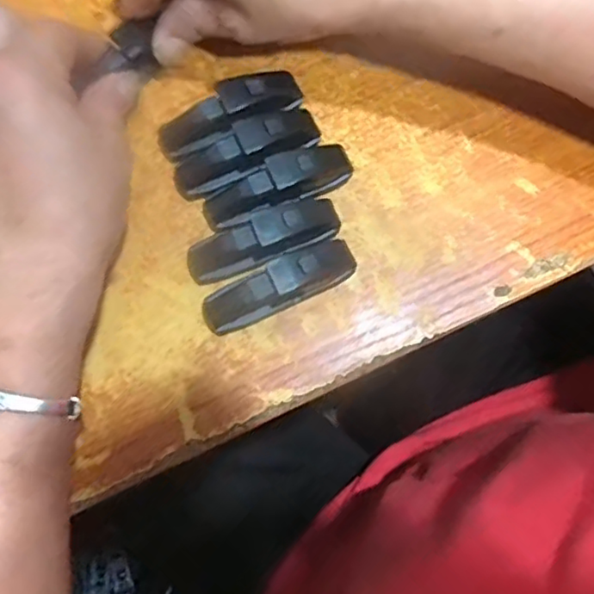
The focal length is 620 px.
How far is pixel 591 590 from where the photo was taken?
0.680 feet

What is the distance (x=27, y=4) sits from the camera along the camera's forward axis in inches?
13.12

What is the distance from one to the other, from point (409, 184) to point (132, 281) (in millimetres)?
148

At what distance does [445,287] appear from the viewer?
1.002 feet

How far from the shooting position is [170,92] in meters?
0.324

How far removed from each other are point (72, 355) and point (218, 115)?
0.134 m

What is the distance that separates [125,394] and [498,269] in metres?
0.192

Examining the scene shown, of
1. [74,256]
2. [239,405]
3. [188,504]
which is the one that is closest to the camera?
[74,256]

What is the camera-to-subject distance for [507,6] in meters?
0.246

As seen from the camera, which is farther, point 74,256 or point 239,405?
point 239,405

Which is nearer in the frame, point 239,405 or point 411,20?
point 411,20

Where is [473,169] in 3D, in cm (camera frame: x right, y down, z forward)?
(9.1, -6.6, 31.9)

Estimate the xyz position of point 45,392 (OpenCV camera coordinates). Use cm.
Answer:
(-9.6, 3.7, 23.6)

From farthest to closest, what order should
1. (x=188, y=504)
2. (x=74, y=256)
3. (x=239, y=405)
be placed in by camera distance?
(x=188, y=504) → (x=239, y=405) → (x=74, y=256)

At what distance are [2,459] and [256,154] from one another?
0.170 m

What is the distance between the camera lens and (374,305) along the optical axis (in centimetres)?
30.4

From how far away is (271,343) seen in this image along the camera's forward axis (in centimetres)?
30.0

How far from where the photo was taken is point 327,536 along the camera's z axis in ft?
1.317

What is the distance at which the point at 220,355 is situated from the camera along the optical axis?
0.298 m

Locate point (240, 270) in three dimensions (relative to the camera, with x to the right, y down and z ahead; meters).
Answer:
(-0.028, -0.013, 0.304)

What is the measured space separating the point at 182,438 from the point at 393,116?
195mm

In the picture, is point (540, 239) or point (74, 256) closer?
point (74, 256)

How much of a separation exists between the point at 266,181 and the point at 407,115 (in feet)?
0.292
